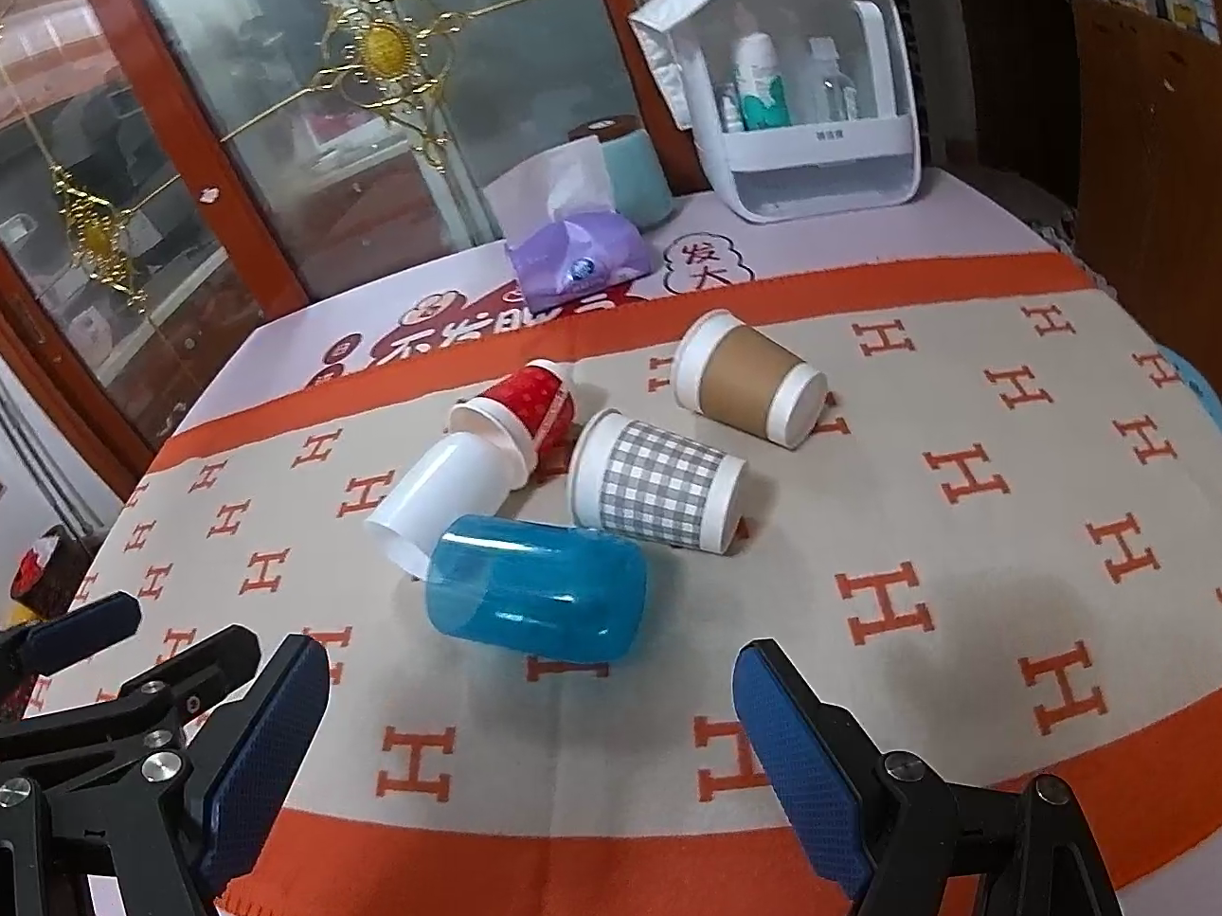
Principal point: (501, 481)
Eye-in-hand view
1. Hey, could you tell me where the purple tissue pack sits relative to the gripper camera? Give me x, y, z in cm, with the axes defined as x right, y down, z forward.
(5.4, -24.2, 55.9)
2. Please provide the camera-relative position of the teal roll as an (x, y, z) triple in cm, using the convention x right, y down, z forward.
(12.3, -37.9, 60.1)
